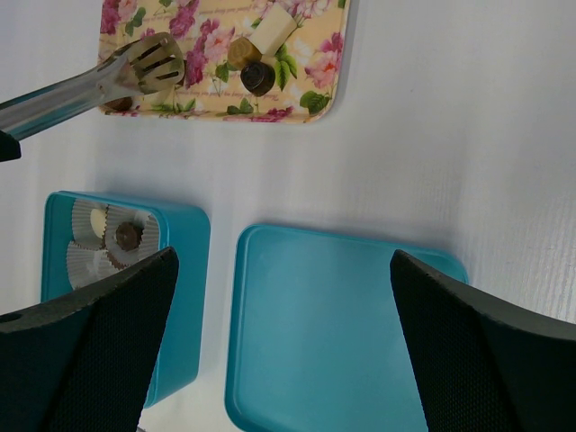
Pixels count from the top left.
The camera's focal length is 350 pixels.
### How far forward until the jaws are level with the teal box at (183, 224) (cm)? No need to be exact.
Around 11 cm.

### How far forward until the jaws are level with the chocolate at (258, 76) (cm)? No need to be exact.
Around 19 cm.

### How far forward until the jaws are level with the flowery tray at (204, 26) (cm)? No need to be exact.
Around 27 cm.

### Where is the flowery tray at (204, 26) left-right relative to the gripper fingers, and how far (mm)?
Left 79 mm.

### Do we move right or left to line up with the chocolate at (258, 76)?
Left.

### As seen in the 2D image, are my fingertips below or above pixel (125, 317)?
Above.

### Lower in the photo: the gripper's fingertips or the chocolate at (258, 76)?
The gripper's fingertips.

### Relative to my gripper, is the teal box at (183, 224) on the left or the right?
Left.

